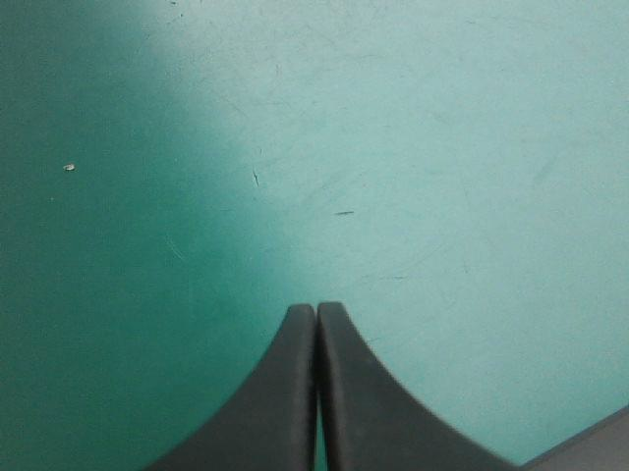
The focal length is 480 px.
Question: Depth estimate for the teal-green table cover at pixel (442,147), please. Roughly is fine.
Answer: 24 centimetres

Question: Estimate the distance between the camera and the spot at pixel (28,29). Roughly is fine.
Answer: 30 centimetres

